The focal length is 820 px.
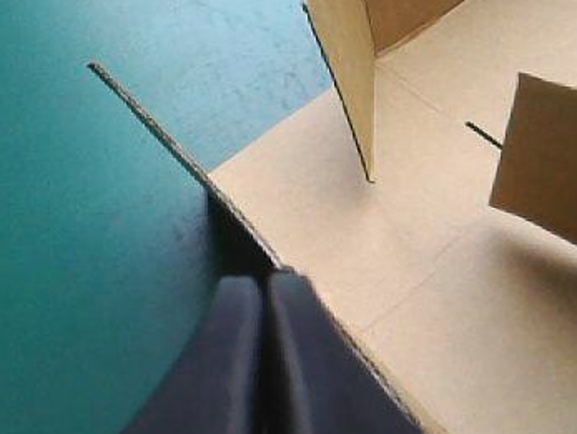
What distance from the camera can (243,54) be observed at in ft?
1.350

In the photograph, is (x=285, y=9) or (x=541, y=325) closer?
(x=541, y=325)

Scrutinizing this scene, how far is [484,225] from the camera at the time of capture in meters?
0.333

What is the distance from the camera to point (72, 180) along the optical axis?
38.1 cm

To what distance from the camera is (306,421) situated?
0.269ft

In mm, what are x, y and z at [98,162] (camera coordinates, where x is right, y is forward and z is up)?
(-89, 385, 26)

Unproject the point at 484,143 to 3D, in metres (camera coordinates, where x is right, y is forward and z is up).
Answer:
(0.084, 0.355, 0.032)

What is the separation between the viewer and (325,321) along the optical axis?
102 millimetres

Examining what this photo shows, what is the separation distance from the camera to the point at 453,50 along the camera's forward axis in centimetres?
38.9

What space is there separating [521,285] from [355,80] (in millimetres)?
102

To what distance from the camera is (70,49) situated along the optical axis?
434 mm

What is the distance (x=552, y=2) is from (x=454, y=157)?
0.347ft

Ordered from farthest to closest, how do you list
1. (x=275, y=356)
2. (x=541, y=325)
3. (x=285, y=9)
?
(x=285, y=9) > (x=541, y=325) > (x=275, y=356)

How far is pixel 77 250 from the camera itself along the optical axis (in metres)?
0.358

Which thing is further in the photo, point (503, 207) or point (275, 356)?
point (503, 207)

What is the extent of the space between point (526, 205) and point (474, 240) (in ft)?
0.087

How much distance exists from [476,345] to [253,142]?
134 millimetres

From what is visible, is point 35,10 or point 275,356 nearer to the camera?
point 275,356

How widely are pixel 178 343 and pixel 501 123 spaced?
166 millimetres

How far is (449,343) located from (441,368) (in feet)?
0.033

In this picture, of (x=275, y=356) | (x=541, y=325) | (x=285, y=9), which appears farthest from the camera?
(x=285, y=9)

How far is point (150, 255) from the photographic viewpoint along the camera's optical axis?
0.351m

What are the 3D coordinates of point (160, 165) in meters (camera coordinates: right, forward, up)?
(-0.059, 0.378, 0.024)
